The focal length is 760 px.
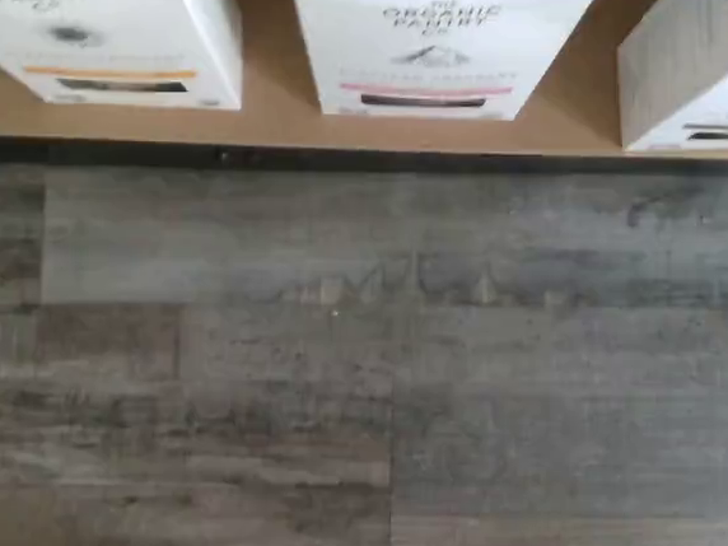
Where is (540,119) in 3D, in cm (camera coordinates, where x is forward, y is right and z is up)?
(48.0, 10.9, 9.5)

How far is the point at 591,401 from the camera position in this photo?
20.89 inches

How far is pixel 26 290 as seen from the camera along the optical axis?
54.2 cm

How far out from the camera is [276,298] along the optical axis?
1.773ft

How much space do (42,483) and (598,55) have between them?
46.3 cm

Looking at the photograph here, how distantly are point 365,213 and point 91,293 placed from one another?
0.659ft

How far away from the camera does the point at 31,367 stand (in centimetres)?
53.7

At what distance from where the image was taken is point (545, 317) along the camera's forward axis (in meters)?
0.538

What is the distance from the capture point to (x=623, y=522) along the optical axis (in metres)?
0.522

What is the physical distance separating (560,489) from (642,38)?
29.4cm

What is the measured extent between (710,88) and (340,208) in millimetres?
265

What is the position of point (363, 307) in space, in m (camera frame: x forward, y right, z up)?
(0.539, 0.000, -0.024)

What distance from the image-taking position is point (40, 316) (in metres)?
0.540

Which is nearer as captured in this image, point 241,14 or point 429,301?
point 241,14

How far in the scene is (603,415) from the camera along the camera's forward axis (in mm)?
529

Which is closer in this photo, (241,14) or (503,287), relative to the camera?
(241,14)

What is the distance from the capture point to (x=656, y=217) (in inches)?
21.46

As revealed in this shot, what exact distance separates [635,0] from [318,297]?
0.914 feet

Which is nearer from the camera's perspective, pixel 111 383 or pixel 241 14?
pixel 241 14

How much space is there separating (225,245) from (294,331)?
78mm

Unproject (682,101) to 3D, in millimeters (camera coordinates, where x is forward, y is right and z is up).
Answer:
(380, 156, 84)
